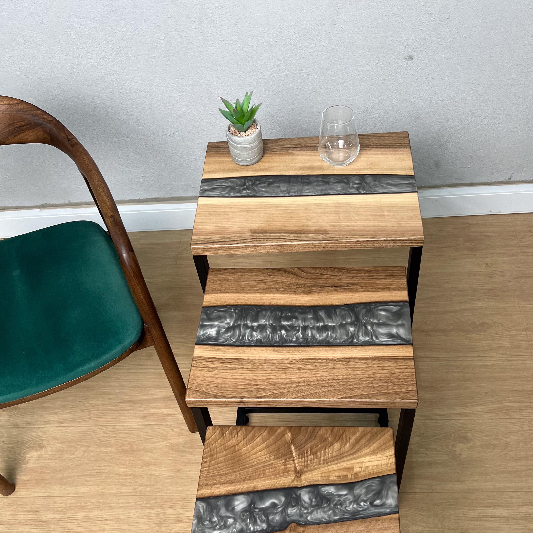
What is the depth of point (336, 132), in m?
1.349
